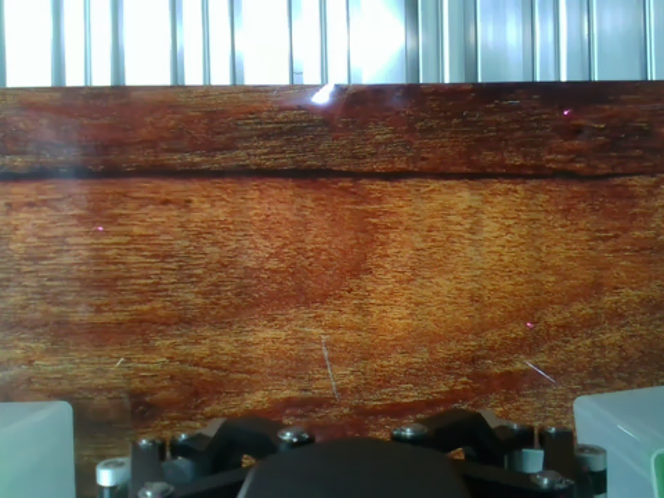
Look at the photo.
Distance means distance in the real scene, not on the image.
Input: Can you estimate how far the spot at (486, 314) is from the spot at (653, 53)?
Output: 21.2 centimetres
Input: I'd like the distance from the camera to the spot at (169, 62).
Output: 42.9 centimetres
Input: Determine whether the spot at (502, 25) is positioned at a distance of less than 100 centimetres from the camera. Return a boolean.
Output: true
